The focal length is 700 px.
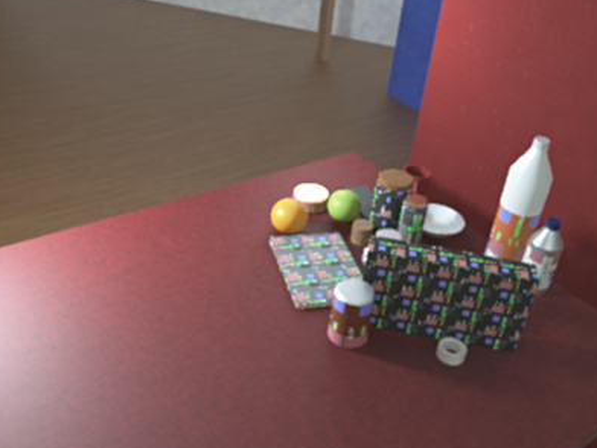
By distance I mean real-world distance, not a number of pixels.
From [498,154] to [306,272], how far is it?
0.740 m

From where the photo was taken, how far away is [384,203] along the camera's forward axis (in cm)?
151.7

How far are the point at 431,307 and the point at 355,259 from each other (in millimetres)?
274

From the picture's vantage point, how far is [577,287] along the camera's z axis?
176.9cm

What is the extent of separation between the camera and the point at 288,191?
5.657 ft

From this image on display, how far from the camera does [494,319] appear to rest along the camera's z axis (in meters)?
1.263

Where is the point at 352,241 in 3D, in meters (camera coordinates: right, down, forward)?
(0.122, 0.040, 1.560)

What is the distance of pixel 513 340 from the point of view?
1.280 m

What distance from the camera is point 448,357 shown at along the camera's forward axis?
4.093 feet

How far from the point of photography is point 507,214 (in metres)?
1.442

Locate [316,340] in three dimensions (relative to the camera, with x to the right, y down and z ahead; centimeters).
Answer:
(3.3, 21.5, 127.8)

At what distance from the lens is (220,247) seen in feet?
4.912

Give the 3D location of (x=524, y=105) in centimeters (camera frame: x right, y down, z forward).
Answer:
(58.0, -30.3, 175.9)

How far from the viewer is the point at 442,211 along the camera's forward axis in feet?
5.496

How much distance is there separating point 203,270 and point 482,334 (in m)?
0.567

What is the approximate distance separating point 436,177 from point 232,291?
0.927m
